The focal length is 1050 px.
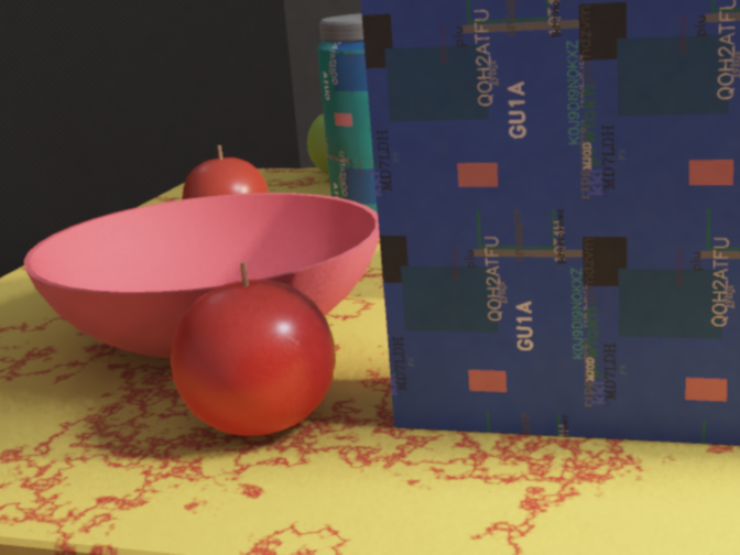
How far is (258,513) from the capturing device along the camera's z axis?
399mm

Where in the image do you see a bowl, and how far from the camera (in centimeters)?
(197,260), 65.3 centimeters

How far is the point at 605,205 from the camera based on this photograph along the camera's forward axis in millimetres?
400

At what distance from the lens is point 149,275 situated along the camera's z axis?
0.638m

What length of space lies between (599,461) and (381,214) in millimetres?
132

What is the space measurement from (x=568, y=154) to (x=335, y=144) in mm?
410

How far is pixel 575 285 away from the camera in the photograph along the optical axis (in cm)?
41.3

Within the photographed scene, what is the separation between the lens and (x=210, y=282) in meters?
0.645

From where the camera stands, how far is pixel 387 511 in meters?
0.392

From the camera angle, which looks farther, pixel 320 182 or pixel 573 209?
pixel 320 182

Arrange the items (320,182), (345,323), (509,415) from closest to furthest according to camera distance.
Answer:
(509,415)
(345,323)
(320,182)

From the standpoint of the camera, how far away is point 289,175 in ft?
3.180

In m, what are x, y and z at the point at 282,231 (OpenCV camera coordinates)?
(-0.054, -0.028, 0.655)

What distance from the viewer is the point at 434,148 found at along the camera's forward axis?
41.2 cm

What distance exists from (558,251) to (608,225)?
0.022 m

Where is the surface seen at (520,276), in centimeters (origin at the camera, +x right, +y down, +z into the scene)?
(6.0, 0.0, 41.9)

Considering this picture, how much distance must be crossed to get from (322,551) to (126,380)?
20.0cm
